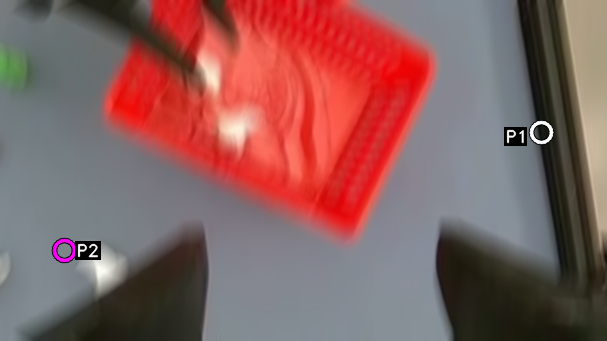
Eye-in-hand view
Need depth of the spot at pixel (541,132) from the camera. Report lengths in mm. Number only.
365

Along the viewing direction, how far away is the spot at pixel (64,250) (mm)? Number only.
300

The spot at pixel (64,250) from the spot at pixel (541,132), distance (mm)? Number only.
329

